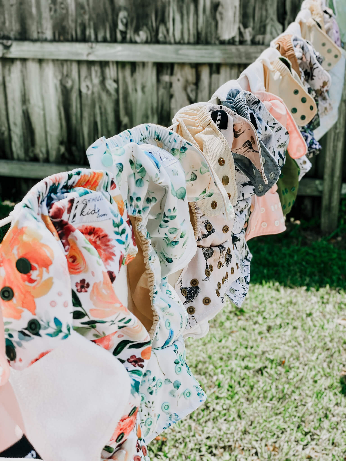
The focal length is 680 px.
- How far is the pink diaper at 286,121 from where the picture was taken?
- About 125.2 centimetres.
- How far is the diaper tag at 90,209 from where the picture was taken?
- About 73.1 centimetres.
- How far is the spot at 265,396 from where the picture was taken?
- About 170.1 centimetres.
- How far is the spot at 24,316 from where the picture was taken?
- About 67.5 centimetres.
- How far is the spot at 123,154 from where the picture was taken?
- About 83.3 centimetres.
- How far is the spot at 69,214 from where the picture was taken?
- About 71.9 centimetres.
